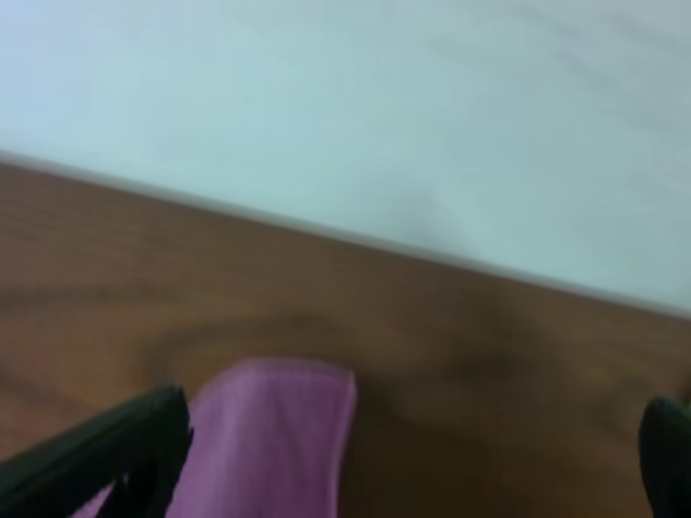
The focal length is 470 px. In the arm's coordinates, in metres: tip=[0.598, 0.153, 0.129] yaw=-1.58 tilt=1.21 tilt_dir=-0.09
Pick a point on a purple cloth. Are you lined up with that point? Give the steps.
Purple cloth: at (269, 412)
Where the gripper would land if it went straight down: below the picture
Offset right in the picture: about -0.042 m
Offset up in the picture: about 0.061 m
Picture right, in the arm's axes = (cos(yaw), sin(yaw)) = (cos(-1.58), sin(-1.58)) = (-0.009, -1.000)
Picture up, in the arm's axes = (-sin(yaw), cos(yaw)) = (1.000, -0.009)
Move = offset right * picture right + offset up * picture up = -0.042 * (-0.009, -1.000) + 0.061 * (1.000, -0.009) = (0.061, 0.041) m
Target = tip + move = (0.598, 0.153) + (0.061, 0.041) = (0.659, 0.194) m
Distance to move = sqrt(0.061^2 + 0.041^2) = 0.073 m
Lined up (within 0.02 m)? 0.073 >= 0.02, so no
